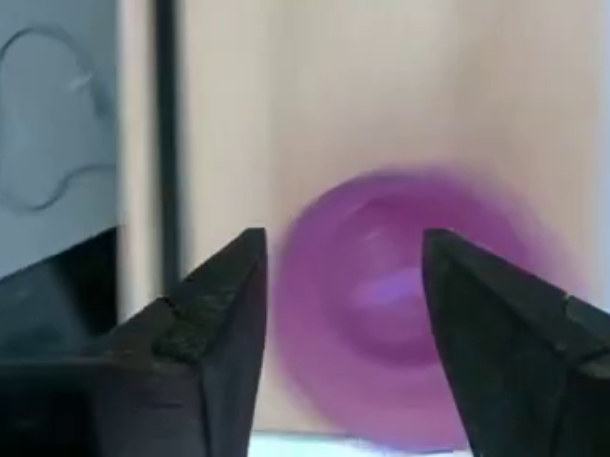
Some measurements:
> What translation, sideways and vertical only, points the jaws at the bowl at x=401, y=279? Report lengths in mm. Roughly is fine. Use signs: + is right and up.
(38, -83)
> How far must I push the gripper forward so the fingertips line up with the bowl? Report lengths in mm. Roughly is fine.
122
